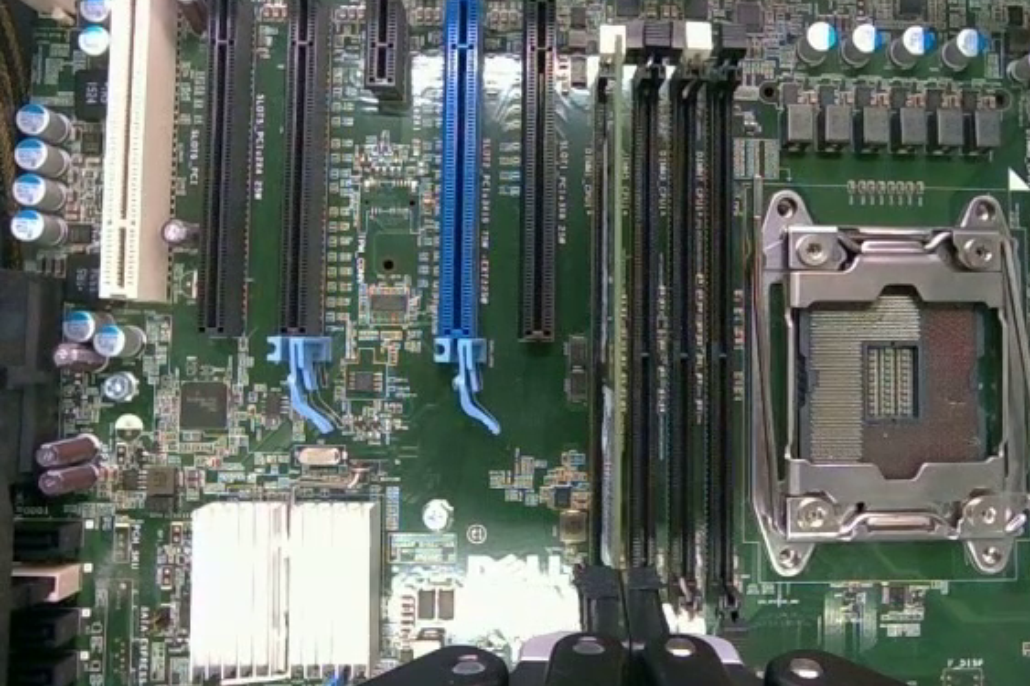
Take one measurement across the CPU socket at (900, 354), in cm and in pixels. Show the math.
True span ≈ 8.4 cm
Edge pixels: (899, 230), (902, 541)
Span in pixels = sqrt((902 - 899)^2 + (541 - 230)^2) = 311 px
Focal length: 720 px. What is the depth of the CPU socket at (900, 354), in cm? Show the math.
Distance from the camera = focal length * true span / span in pixels = 720 * 8.4 / 311 = 19.4 cm
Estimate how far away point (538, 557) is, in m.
0.192
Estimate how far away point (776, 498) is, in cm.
19.2
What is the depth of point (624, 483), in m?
0.191
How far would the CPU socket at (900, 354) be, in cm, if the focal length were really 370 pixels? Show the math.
Distance from the camera = focal length * true span / span in pixels = 370 * 8.4 / 311 = 10.0 cm
